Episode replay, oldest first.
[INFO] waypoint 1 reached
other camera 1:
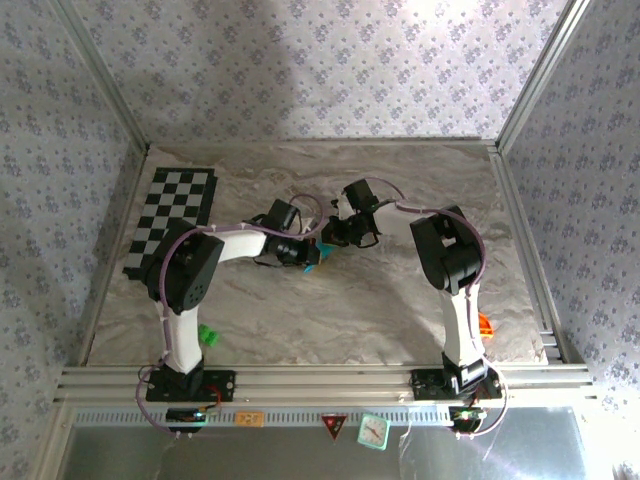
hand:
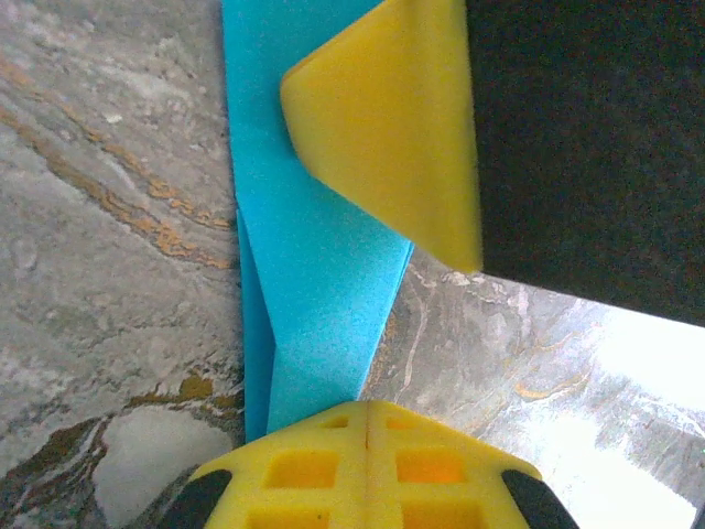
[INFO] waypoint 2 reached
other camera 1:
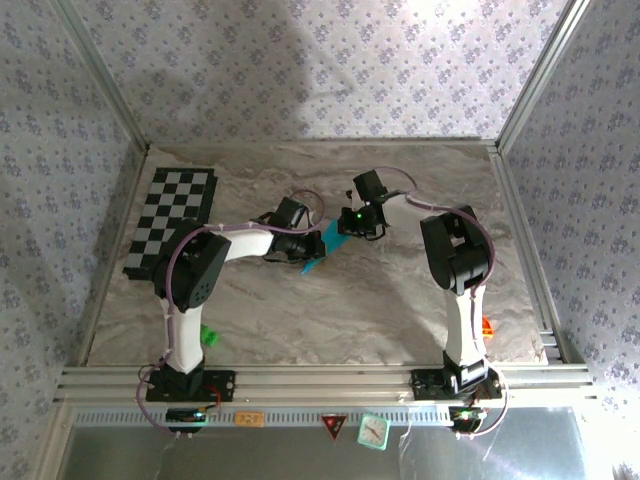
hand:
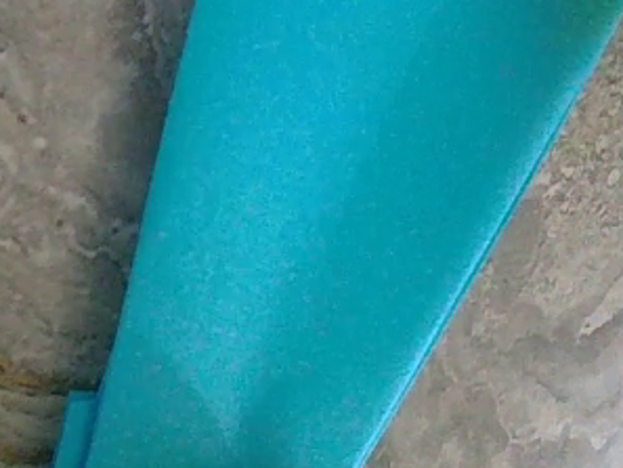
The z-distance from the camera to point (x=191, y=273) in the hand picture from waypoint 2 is 0.077 m.
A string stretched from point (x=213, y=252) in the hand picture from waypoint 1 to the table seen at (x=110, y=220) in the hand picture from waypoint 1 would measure 0.016 m.
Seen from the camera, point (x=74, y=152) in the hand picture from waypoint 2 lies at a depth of 0.072 m.
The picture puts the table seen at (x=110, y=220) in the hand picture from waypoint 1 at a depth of 0.063 m.
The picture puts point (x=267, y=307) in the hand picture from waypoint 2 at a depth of 0.083 m.
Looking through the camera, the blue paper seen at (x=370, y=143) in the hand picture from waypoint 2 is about 0.087 m away.
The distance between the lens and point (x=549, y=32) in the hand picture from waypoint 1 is 0.039 m.
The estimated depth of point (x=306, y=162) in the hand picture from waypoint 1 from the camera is 0.074 m.
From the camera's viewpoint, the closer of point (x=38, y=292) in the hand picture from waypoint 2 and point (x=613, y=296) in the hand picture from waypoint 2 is point (x=38, y=292) in the hand picture from waypoint 2.
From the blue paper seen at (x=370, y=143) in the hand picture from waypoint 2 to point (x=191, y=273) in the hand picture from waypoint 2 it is 0.024 m.
